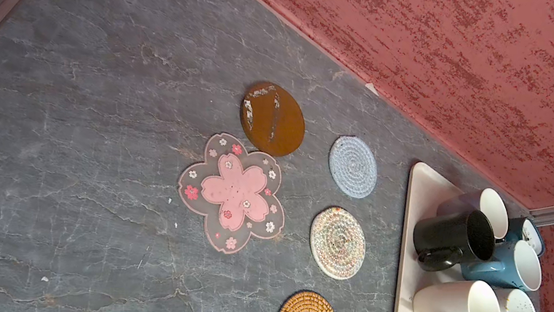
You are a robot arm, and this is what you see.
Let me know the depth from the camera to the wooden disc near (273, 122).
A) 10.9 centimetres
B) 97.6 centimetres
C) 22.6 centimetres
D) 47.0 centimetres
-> D
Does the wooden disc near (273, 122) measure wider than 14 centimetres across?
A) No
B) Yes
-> A
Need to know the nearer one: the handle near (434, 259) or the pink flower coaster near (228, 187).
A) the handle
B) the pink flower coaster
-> B
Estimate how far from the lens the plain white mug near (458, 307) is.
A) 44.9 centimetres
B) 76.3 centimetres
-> A
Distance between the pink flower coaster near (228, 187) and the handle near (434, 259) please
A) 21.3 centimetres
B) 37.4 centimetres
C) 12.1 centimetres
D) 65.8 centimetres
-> B
